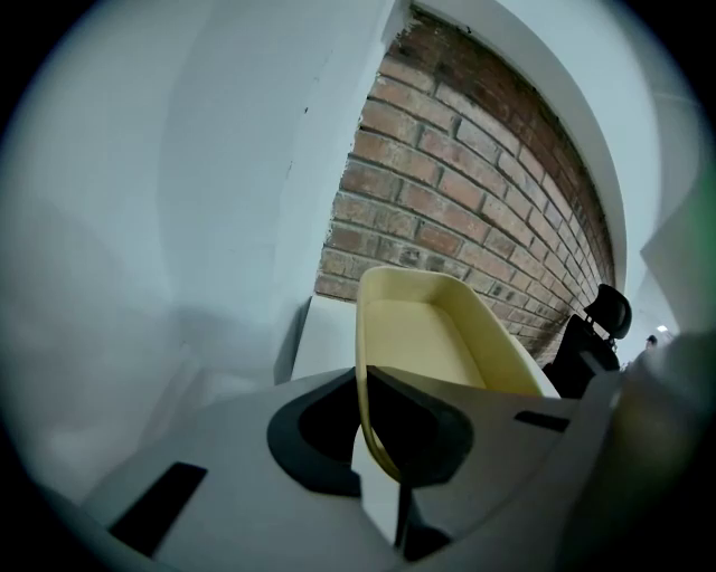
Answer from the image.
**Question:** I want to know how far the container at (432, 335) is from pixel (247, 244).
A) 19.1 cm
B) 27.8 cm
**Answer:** A

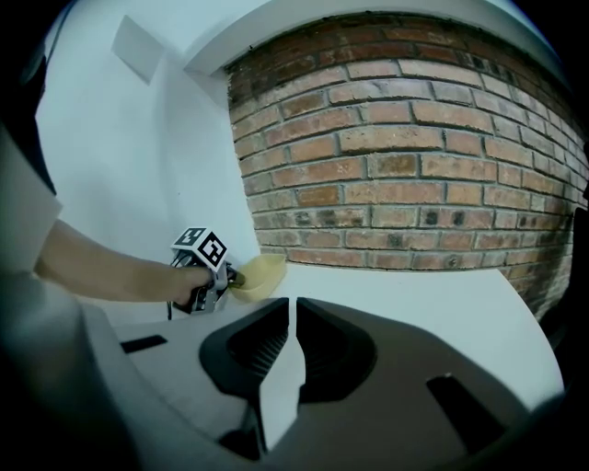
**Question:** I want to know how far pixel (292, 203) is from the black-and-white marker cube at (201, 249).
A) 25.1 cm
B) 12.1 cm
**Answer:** A

